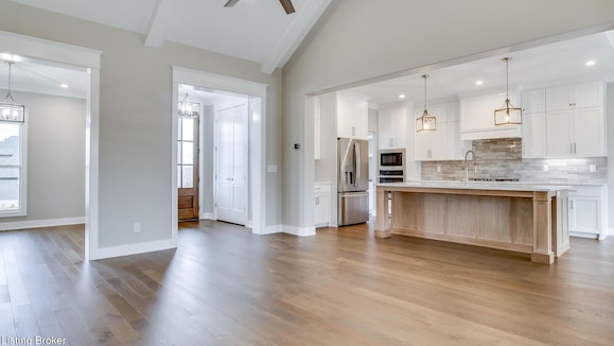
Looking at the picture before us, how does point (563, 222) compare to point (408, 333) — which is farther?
point (563, 222)

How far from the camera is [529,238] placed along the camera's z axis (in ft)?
14.9

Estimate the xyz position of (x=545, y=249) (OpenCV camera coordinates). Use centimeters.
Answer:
(278, 90, 410)

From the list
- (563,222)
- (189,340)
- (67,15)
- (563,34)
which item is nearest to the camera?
(189,340)

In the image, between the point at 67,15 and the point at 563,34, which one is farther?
the point at 67,15

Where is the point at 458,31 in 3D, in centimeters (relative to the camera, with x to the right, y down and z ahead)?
(169, -158, 386)

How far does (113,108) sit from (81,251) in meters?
2.01

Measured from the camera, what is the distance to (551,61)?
5.04 m

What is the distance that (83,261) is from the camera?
4148 mm

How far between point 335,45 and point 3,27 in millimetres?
4011

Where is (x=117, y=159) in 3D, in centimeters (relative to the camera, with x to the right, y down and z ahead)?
(-240, -17, 438)

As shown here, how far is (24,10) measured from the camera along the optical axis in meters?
3.75

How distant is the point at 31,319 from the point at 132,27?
11.5 feet

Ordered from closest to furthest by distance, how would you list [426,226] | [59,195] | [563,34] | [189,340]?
[189,340]
[563,34]
[426,226]
[59,195]

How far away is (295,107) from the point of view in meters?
5.99

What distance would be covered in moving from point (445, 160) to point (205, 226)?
5.36m

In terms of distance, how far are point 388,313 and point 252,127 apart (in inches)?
166

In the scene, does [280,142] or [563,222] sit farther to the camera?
[280,142]

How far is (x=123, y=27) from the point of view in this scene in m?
4.39

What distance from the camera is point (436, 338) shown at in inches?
89.2

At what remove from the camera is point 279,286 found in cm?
329

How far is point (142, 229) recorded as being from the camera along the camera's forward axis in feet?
15.1

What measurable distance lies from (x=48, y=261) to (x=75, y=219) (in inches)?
135
